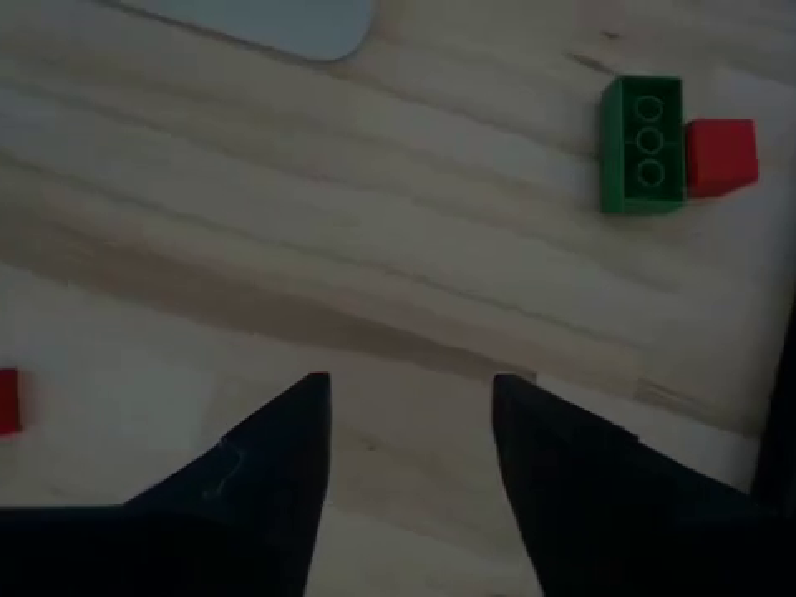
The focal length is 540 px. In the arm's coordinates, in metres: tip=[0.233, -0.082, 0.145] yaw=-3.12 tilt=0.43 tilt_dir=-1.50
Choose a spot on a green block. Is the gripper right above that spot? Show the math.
Green block: pixel (645, 183)
Where the gripper would land: (394, 361)
Offset right in the picture ≈ 0.120 m
Offset up in the picture ≈ 0.085 m
Picture right, in the arm's axes = (cos(yaw), sin(yaw)) = (cos(-3.12), sin(-3.12)) = (-1.000, -0.022)
Picture up, in the arm's axes = (-sin(yaw), cos(yaw)) = (0.022, -1.000)
Move = offset right × picture right + offset up × picture up = 0.120 × (-1.000, -0.022) + 0.085 × (0.022, -1.000) = (-0.118, -0.088) m
Goal = tip + move = (0.233, -0.082) + (-0.118, -0.088) = (0.115, -0.170) m
Distance to move = √((-0.118)² + (-0.088)²) = 0.147 m
Lined up (within 0.02 m)? 0.147 ≥ 0.02, so no
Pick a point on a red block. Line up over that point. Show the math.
Red block: pixel (722, 143)
Where the gripper would land: (394, 361)
Offset right in the picture ≈ 0.153 m
Offset up in the picture ≈ 0.103 m
Picture right, in the arm's axes = (cos(yaw), sin(yaw)) = (cos(-3.12), sin(-3.12)) = (-1.000, -0.022)
Picture up, in the arm's axes = (-sin(yaw), cos(yaw)) = (0.022, -1.000)
Move = offset right × picture right + offset up × picture up = 0.153 × (-1.000, -0.022) + 0.103 × (0.022, -1.000) = (-0.151, -0.106) m
Goal = tip + move = (0.233, -0.082) + (-0.151, -0.106) = (0.082, -0.188) m
Distance to move = √((-0.151)² + (-0.106)²) = 0.184 m
Lined up to begin with (within 0.02 m)? 0.184 ≥ 0.02, so no
